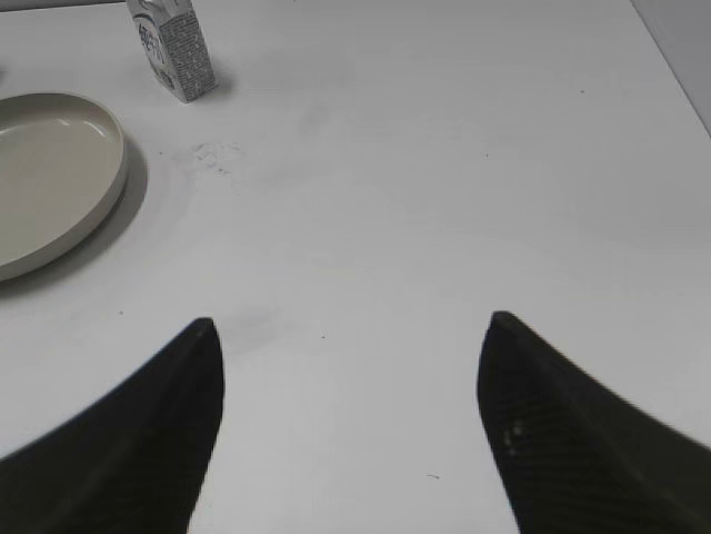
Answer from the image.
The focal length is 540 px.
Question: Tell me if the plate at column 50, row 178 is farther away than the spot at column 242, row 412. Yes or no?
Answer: Yes.

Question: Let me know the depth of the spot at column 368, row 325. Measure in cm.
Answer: Approximately 36.6 centimeters.

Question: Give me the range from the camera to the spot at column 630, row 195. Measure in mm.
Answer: It's 407 millimeters away.

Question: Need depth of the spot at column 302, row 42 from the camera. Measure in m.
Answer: It's 0.561 meters away.

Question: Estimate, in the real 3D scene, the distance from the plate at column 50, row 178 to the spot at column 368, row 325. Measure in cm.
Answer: About 30.6 centimeters.

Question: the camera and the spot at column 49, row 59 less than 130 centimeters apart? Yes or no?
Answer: Yes.

